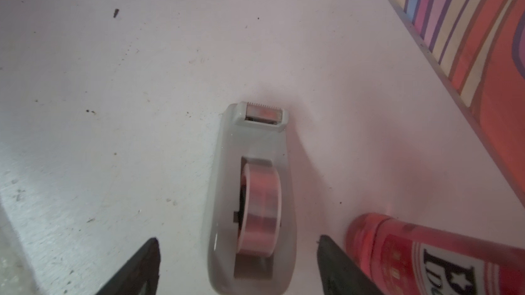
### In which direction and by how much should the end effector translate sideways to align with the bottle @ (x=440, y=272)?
0.102m to the right, roughly.

